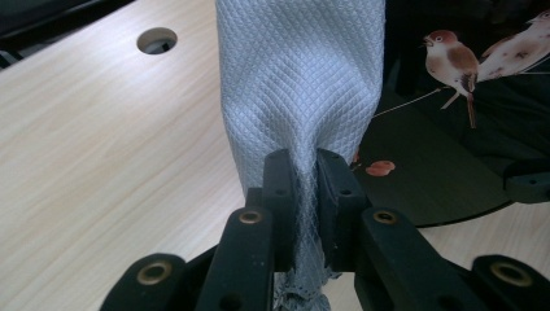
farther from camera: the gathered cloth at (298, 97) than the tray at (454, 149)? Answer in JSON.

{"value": false}

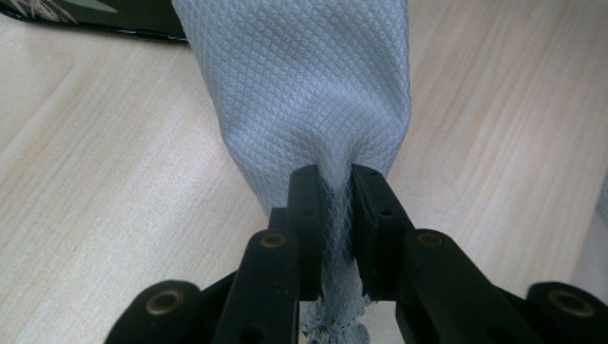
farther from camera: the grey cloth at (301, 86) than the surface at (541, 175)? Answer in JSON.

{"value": false}

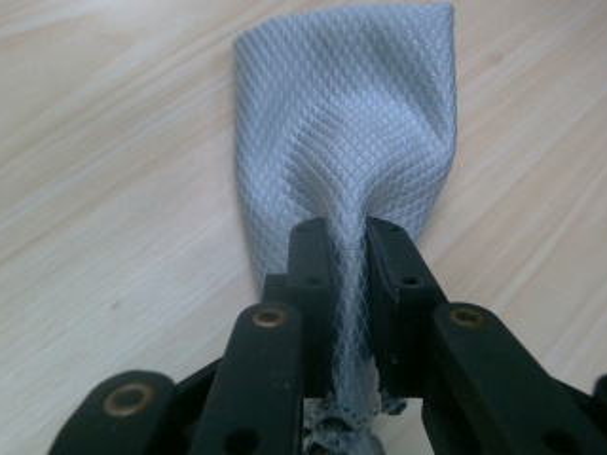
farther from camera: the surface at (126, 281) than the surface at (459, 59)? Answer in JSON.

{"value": false}

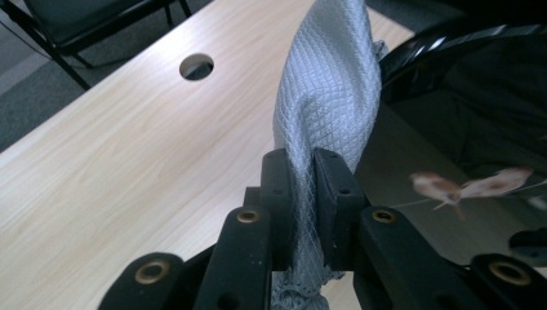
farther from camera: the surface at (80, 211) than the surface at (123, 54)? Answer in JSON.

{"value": false}

